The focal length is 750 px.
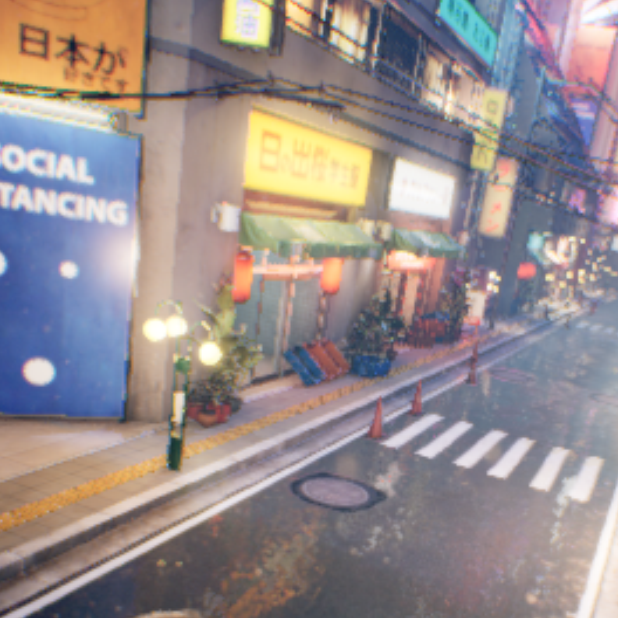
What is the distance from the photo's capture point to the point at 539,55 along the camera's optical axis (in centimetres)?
4376

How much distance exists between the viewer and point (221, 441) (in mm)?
12689

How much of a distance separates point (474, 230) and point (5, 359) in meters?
26.2

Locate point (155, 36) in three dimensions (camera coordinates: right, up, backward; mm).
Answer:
(-2057, 3743, -12294)

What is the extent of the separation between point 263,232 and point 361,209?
5.49m

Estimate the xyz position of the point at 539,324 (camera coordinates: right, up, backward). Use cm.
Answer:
(1133, -79, -3590)

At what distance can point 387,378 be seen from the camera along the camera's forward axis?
1918 centimetres

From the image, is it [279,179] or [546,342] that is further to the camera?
[546,342]

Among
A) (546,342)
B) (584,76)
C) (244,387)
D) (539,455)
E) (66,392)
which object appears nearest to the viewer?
(66,392)

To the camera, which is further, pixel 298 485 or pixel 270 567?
pixel 298 485

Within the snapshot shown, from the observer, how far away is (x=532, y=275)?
133 feet

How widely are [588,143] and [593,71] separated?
15.6 ft

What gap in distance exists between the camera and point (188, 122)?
12660mm

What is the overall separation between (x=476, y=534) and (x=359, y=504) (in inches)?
73.5

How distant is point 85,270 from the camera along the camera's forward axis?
12.3 meters

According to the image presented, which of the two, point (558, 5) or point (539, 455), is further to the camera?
point (558, 5)

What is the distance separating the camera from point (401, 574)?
9064mm

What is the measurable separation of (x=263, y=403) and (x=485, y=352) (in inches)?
505

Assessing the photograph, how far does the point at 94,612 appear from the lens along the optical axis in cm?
761

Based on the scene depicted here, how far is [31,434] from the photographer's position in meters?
11.9

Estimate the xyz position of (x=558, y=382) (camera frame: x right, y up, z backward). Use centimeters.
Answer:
(803, -236, -2318)

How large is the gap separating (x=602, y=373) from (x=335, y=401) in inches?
560

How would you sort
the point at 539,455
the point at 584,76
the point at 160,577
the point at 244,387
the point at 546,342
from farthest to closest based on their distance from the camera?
the point at 584,76 > the point at 546,342 > the point at 244,387 > the point at 539,455 > the point at 160,577
